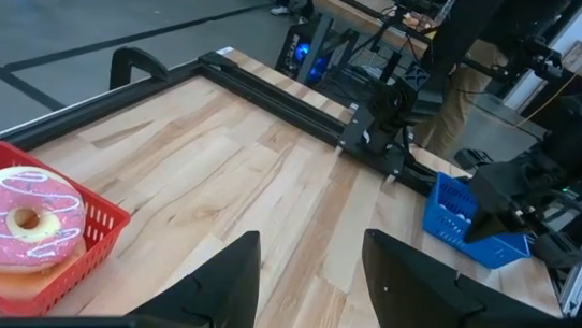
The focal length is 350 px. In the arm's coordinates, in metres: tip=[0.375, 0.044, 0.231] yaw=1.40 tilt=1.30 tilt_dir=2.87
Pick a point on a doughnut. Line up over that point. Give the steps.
Doughnut: pixel (18, 287)
Where the gripper would land: below the image
Error right in the image ~ -0.151 m
Error up in the image ~ 0.083 m
Image right, in the arm's axes = (cos(yaw), sin(yaw)) = (cos(1.40), sin(1.40)) = (0.170, 0.985)
Image up, in the arm's axes = (-sin(yaw), cos(yaw)) = (-0.985, 0.170)
Move = error right * image right + error up * image up = -0.151 * (0.170, 0.985) + 0.083 * (-0.985, 0.170) = (-0.107, -0.135) m
Target = tip + move = (0.375, 0.044) + (-0.107, -0.135) = (0.268, -0.091) m
Distance to move = sqrt((-0.107)**2 + (-0.135)**2) = 0.172 m
Lined up to begin with (within 0.02 m)? 0.172 >= 0.02, so no
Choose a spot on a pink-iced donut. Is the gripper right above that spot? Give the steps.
Pink-iced donut: pixel (20, 208)
Where the gripper would land: below the image
Error right in the image ~ -0.167 m
Error up in the image ~ 0.120 m
Image right, in the arm's axes = (cos(yaw), sin(yaw)) = (cos(1.40), sin(1.40)) = (0.170, 0.985)
Image up, in the arm's axes = (-sin(yaw), cos(yaw)) = (-0.985, 0.170)
Move = error right * image right + error up * image up = -0.167 * (0.170, 0.985) + 0.120 * (-0.985, 0.170) = (-0.147, -0.144) m
Target = tip + move = (0.375, 0.044) + (-0.147, -0.144) = (0.228, -0.100) m
Distance to move = sqrt((-0.147)**2 + (-0.144)**2) = 0.206 m
Lined up (within 0.02 m)? 0.206 >= 0.02, so no
